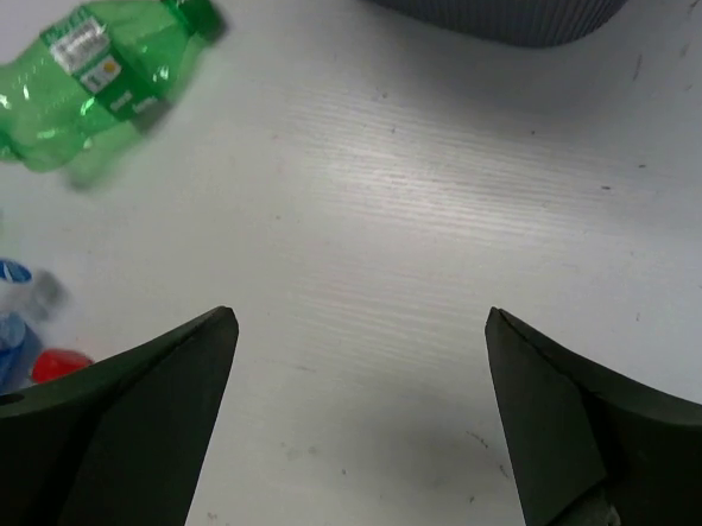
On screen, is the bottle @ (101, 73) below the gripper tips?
No.
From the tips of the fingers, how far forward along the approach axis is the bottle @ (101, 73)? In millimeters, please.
Approximately 175 mm.
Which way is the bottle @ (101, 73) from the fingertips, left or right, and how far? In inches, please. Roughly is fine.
6 in left to line up with the bottle @ (101, 73).
